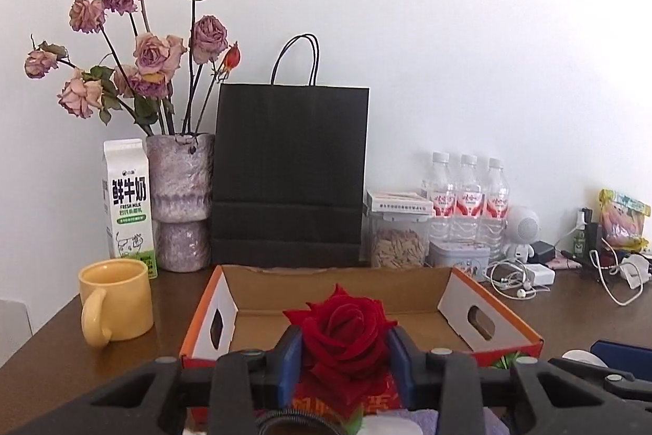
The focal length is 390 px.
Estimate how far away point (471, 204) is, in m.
0.743
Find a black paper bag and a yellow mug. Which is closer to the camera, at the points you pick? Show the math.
Black paper bag: at (290, 145), depth ≈ 62.2 cm
Yellow mug: at (115, 289), depth ≈ 39.0 cm
Compare the depths: 39.0 < 62.2
Closer: yellow mug
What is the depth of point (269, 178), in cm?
63.0
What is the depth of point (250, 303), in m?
0.510
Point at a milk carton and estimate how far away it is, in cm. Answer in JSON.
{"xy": [127, 163], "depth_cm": 54.0}
